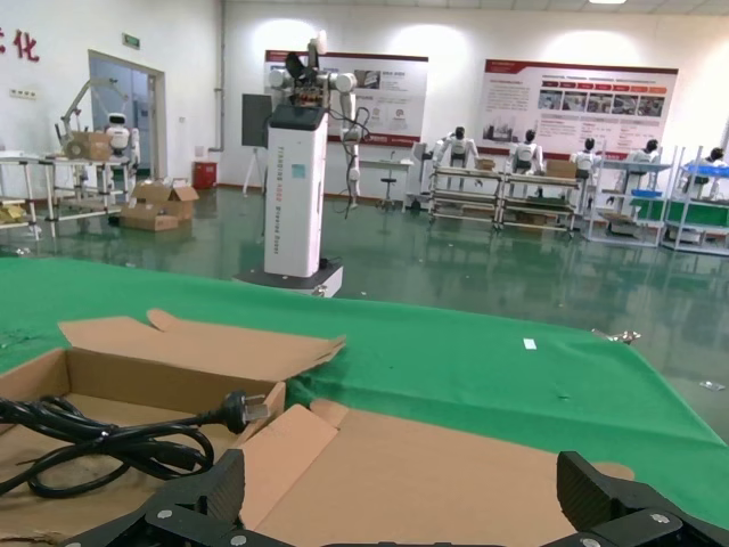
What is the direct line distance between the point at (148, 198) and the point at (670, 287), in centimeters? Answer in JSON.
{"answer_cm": 529.4}
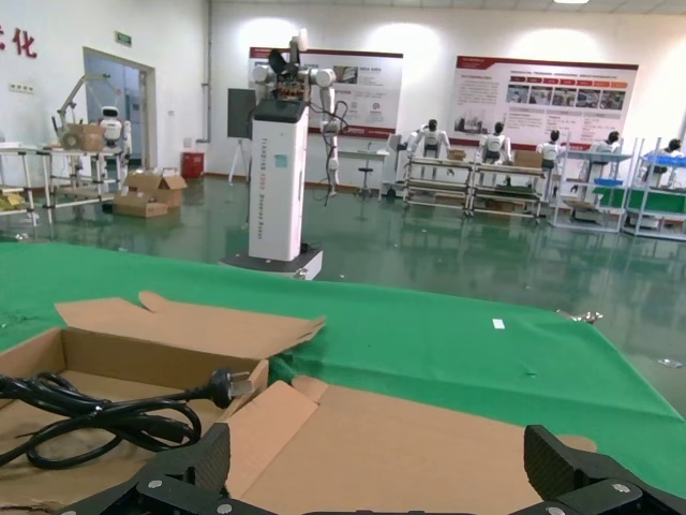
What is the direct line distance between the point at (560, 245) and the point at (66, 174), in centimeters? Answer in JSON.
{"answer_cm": 578.5}
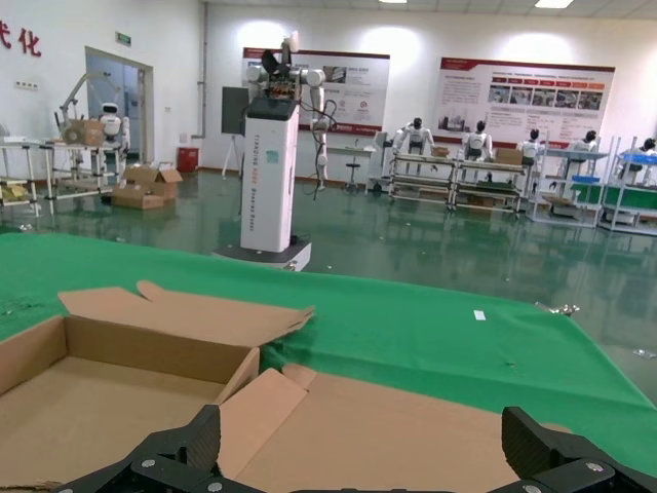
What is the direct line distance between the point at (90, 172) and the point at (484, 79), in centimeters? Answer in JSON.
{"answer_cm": 567.4}
